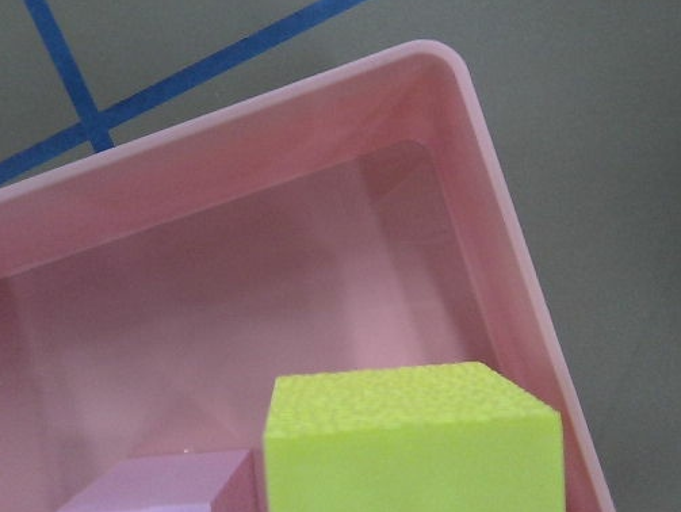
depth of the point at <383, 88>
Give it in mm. 209 mm
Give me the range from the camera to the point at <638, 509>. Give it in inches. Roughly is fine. 11 in
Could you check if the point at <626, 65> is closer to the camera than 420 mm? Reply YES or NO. YES
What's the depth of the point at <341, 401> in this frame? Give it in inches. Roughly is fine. 5 in
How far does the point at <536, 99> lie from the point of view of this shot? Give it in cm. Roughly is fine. 28 cm
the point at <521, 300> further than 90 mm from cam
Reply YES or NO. YES
